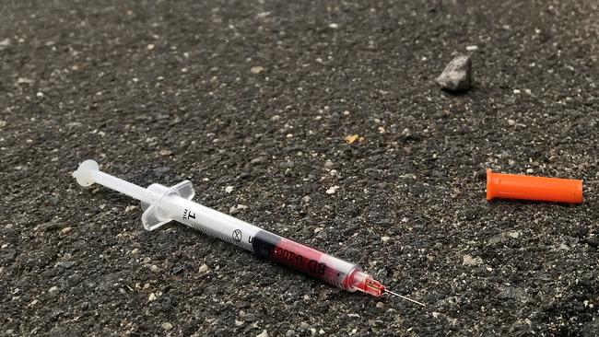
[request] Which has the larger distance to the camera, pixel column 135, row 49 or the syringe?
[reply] pixel column 135, row 49
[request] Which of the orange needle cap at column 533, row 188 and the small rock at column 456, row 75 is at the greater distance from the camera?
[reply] small rock
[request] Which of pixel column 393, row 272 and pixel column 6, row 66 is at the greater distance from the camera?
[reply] pixel column 6, row 66
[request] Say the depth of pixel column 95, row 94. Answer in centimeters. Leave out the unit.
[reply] 41.6
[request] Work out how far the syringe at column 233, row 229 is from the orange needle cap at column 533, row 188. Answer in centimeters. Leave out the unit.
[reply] 10.6
